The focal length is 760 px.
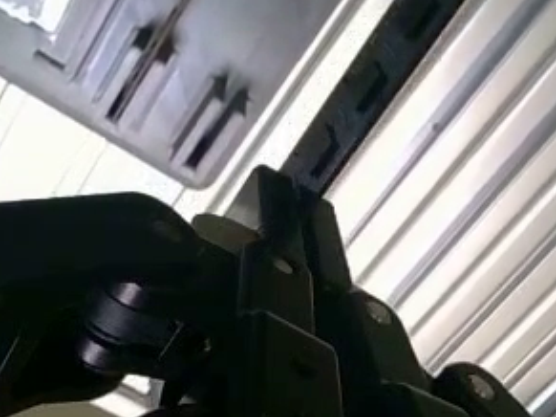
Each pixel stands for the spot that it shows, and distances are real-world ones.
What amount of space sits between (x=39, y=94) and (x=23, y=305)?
23.9cm

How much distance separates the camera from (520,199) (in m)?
0.342

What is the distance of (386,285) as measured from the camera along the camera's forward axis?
1.182 feet

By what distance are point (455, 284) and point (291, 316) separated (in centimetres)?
27.1

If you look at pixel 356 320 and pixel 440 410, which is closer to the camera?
pixel 440 410

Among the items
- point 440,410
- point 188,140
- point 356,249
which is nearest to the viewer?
point 440,410

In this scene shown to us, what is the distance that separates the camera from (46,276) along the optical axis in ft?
0.292

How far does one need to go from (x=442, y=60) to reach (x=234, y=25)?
8.6 centimetres

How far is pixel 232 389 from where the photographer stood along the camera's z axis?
0.086 metres

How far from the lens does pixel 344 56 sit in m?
0.313

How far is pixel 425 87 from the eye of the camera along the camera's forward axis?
31.9cm

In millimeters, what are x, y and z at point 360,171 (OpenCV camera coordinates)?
(36, -16, 335)

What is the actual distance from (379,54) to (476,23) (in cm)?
17.3

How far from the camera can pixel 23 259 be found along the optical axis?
89 millimetres

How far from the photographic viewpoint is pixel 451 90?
320 mm

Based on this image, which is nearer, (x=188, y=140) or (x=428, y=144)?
(x=188, y=140)

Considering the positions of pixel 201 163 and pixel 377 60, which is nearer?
pixel 377 60

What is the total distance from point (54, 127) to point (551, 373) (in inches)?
10.63

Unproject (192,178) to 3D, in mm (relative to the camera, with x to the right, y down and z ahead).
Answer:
(-37, -13, 327)

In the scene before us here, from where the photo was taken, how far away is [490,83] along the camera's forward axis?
1.046 ft

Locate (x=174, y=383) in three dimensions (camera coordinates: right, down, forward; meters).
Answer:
(-0.015, 0.025, 0.107)

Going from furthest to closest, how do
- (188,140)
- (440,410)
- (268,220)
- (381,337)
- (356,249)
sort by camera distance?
1. (356,249)
2. (188,140)
3. (268,220)
4. (381,337)
5. (440,410)

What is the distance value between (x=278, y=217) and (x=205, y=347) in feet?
0.123
